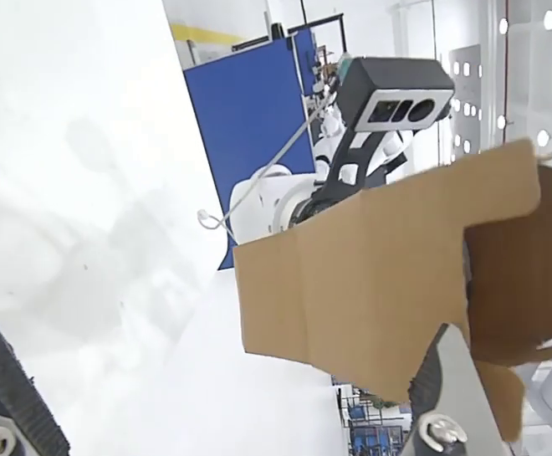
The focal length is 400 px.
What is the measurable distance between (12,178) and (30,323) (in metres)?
0.099

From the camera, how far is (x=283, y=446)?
333.1cm

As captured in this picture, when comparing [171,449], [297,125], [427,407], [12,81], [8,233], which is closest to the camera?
[427,407]

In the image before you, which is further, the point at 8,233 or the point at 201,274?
the point at 201,274

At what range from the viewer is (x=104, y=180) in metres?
0.382

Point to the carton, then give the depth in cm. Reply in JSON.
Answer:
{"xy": [396, 284], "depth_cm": 17.1}

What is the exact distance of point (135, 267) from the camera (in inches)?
15.73

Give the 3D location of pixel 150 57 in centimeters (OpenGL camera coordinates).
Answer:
(-16.0, 21.5, -55.1)

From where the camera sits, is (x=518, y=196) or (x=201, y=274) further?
(x=201, y=274)

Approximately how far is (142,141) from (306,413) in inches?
174.47

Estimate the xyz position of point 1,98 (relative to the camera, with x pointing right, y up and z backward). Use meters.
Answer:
(-0.187, 0.090, -0.278)

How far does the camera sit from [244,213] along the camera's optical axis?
39.6 cm

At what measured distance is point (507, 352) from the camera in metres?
0.167

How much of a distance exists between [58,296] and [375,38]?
7382mm

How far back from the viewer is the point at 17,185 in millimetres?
272

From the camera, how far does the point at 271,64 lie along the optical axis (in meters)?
1.155

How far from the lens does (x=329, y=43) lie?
451.0cm

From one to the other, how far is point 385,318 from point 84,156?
0.303 meters
